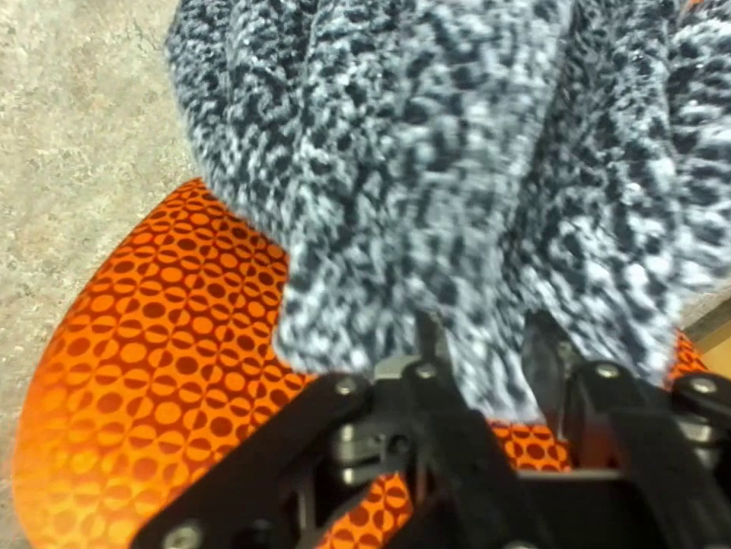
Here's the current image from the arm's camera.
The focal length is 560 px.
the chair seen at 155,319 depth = 33.4 cm
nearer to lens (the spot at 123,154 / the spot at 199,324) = the spot at 199,324
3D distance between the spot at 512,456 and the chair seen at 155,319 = 24.2 cm
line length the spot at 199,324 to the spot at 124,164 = 94.3 cm
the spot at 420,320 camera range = 15.7 cm
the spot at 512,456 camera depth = 36.7 cm
